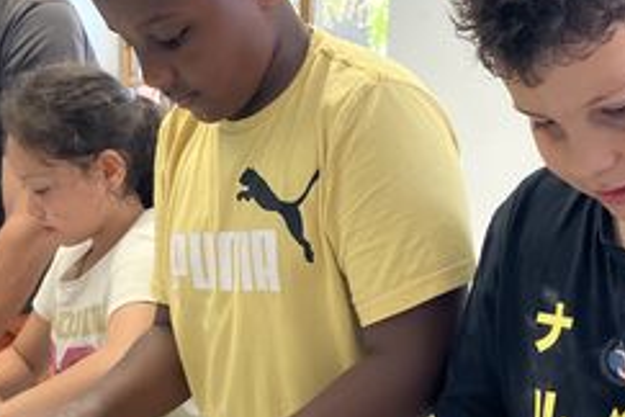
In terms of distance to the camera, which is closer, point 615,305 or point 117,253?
point 615,305

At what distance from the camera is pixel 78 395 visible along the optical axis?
1328 millimetres

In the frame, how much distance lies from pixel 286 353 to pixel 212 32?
0.30m

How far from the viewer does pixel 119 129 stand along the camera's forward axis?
59.9 inches

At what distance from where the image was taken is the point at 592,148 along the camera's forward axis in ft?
2.40

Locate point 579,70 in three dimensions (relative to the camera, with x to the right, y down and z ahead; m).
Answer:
(0.16, -0.08, 0.71)

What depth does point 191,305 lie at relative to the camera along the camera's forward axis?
3.79ft

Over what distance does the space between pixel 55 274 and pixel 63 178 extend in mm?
204

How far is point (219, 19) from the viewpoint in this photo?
1.03 metres

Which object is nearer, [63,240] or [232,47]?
[232,47]

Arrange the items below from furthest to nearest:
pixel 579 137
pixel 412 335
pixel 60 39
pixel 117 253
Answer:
1. pixel 60 39
2. pixel 117 253
3. pixel 412 335
4. pixel 579 137

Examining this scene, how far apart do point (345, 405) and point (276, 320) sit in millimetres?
139

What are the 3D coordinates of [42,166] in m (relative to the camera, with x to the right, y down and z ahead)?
(-0.34, -0.05, 1.50)

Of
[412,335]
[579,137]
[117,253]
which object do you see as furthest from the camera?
[117,253]

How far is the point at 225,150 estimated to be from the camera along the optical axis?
1.13m

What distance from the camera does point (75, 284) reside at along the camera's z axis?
1586mm

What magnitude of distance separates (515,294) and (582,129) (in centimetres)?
22

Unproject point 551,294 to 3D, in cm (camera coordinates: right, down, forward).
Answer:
(18, 7, 88)

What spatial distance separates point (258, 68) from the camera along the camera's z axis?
1.07 m

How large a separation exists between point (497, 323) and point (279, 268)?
23 cm

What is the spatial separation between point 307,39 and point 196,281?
0.84 feet

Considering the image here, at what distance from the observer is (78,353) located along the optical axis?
1566 millimetres
